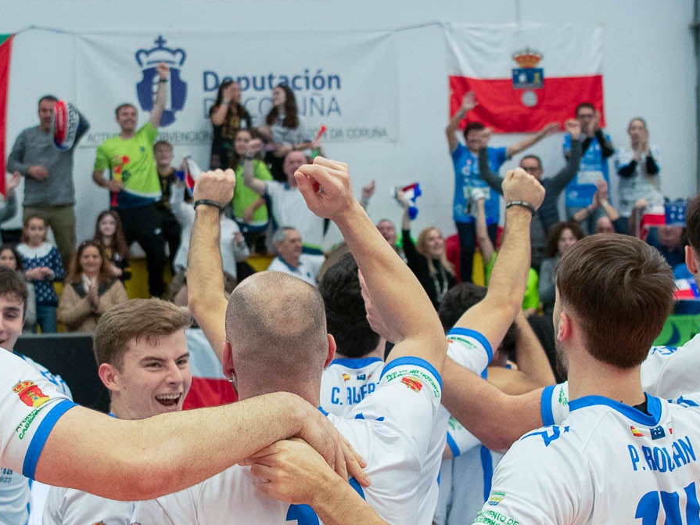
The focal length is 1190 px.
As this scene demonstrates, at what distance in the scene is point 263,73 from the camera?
15.0 metres

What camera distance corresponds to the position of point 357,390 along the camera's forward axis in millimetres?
4142

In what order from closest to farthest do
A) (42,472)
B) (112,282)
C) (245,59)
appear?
(42,472) < (112,282) < (245,59)

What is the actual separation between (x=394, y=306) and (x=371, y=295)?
0.29 feet

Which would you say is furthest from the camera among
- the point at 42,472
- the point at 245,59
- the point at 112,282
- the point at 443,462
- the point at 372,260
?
the point at 245,59

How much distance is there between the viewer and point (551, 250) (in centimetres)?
1284

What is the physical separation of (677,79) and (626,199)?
7.85 ft

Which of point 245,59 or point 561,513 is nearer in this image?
point 561,513

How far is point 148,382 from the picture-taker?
3.48 meters

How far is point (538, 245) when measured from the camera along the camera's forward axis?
1356cm

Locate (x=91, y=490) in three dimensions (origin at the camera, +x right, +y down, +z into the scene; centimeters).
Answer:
(-48, 43, 220)

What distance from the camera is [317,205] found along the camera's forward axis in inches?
119

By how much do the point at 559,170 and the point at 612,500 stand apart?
12775 millimetres

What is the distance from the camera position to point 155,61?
48.4ft

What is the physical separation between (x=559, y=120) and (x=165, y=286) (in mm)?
5695

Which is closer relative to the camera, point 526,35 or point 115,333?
point 115,333

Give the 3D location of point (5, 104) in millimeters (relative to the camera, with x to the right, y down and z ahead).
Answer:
(-4180, -1910, 14454)

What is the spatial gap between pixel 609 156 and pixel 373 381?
10.9 meters

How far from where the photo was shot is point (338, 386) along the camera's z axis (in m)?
4.13

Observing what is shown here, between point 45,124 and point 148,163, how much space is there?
4.07 ft

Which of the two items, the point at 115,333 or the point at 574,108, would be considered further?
the point at 574,108

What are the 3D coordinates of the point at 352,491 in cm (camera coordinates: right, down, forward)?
(0, 42, 219)

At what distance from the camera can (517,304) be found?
11.1 feet
